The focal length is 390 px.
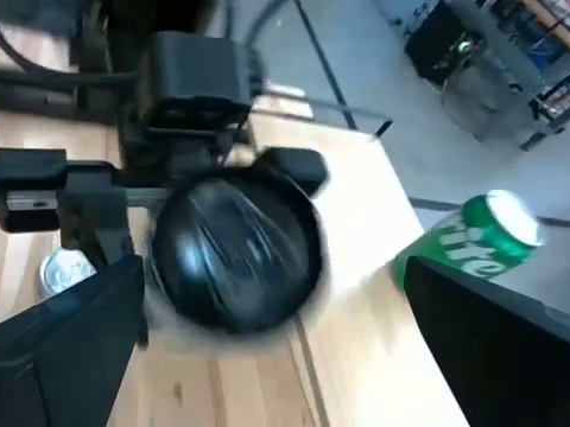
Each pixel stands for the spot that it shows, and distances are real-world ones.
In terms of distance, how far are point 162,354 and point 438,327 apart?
366 mm

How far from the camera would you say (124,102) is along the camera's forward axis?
0.709 feet

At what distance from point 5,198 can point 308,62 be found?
8.761 ft

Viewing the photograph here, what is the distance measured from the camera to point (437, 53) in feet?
10.191

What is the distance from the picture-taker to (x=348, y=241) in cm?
40.7

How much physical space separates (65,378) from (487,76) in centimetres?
376.5

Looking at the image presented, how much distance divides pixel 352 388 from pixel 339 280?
9.6 centimetres

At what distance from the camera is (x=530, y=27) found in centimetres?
301.4

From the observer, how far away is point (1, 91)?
461 mm

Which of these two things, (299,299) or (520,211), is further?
(520,211)

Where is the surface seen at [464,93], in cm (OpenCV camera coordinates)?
(150.2, -101.2, 335.5)

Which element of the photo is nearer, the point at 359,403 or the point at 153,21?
the point at 153,21

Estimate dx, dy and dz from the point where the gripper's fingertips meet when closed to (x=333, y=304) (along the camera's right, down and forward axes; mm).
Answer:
(42, 64, 243)

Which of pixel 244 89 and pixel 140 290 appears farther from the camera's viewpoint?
pixel 244 89

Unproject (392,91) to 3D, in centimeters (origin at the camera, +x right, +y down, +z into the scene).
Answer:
(77.8, -88.8, 287.9)

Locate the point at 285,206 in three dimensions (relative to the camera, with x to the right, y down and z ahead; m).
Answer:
(0.000, -0.002, 0.123)

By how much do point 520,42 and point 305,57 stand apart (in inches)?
66.76

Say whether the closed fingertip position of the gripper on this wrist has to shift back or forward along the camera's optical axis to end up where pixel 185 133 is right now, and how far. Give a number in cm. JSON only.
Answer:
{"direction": "forward", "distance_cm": 9.1}

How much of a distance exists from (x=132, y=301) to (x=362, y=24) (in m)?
3.760

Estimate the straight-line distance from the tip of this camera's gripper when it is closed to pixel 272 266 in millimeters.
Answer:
6

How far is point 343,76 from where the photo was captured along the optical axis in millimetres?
2701

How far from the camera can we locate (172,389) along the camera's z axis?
1.260 feet

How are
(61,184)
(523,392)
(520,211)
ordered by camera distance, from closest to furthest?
(523,392) < (61,184) < (520,211)

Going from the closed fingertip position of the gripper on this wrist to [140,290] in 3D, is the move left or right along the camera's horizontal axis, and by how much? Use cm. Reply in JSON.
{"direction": "left", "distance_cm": 3.7}

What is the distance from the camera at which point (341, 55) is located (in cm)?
288.5

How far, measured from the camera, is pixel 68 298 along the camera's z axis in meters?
0.073

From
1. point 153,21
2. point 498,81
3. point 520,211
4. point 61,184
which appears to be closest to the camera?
point 61,184
